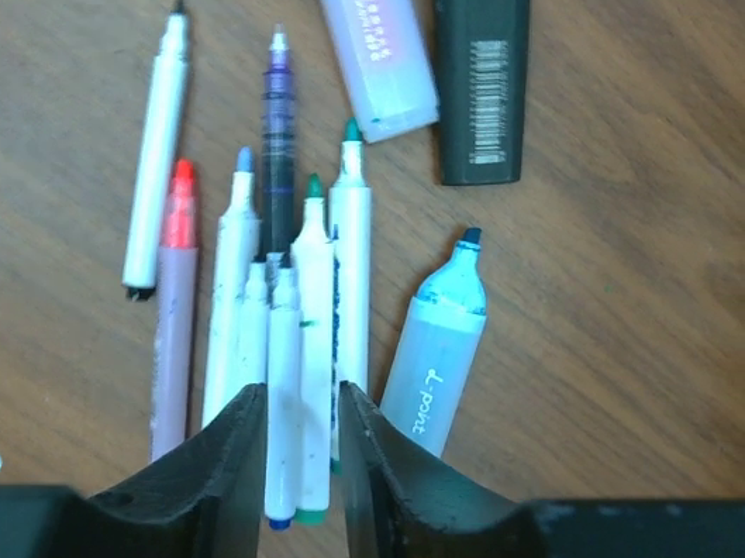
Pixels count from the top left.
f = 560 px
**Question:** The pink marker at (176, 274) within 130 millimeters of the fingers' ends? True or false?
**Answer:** true

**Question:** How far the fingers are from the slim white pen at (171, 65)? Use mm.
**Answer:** approximately 101 millimeters

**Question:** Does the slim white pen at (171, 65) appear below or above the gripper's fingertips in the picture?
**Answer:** above

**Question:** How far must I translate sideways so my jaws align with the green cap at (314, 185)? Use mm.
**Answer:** right: 4 millimeters

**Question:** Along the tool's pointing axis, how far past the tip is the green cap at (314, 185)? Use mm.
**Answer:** approximately 55 millimeters

